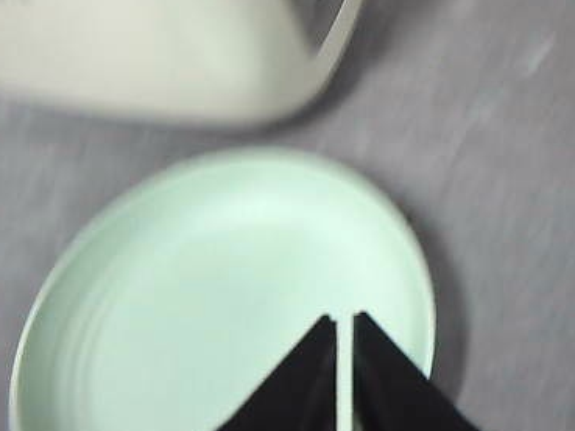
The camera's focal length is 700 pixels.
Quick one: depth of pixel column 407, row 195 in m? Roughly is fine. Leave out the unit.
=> 0.36
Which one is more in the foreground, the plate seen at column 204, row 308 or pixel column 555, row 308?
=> pixel column 555, row 308
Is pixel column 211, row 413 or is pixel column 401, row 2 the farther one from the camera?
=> pixel column 401, row 2
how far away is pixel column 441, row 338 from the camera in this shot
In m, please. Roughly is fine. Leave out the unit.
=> 0.32
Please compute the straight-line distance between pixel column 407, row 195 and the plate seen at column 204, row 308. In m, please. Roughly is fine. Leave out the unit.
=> 0.12
